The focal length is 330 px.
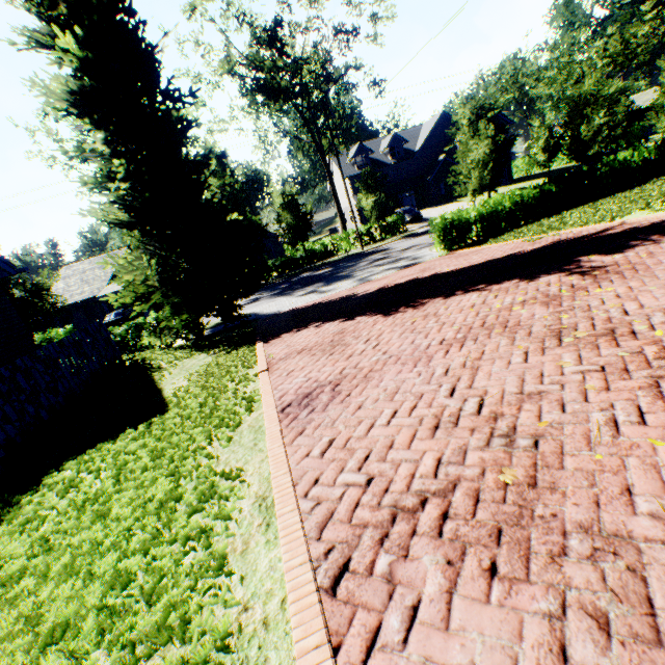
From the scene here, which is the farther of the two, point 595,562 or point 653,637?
point 595,562

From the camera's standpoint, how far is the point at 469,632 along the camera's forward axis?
163 cm

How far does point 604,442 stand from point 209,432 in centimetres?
417

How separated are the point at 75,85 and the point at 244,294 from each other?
7915mm

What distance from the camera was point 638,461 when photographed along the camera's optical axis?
7.18ft

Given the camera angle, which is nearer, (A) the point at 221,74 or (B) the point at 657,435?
(B) the point at 657,435

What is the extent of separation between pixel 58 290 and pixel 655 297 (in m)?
48.9

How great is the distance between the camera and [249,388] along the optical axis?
6.00m

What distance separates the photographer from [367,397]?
4.13 m

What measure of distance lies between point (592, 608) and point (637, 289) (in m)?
4.66

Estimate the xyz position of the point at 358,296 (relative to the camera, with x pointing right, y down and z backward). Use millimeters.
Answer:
(969, -1311, -12164)

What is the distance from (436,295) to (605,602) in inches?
266

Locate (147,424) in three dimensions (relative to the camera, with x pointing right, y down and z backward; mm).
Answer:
(-3168, 1571, -5680)

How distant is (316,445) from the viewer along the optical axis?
351cm

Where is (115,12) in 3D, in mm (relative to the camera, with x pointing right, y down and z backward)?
(-6511, -9602, -9992)

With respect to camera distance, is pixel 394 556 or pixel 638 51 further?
pixel 638 51

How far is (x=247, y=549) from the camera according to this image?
252 cm

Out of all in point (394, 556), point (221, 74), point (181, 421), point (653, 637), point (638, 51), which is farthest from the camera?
point (638, 51)

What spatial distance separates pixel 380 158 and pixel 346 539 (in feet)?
168

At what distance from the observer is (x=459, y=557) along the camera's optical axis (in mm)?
1972

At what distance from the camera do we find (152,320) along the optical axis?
48.4 feet

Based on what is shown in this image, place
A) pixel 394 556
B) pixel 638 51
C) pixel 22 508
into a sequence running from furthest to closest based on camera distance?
pixel 638 51, pixel 22 508, pixel 394 556

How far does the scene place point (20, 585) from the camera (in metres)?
2.68
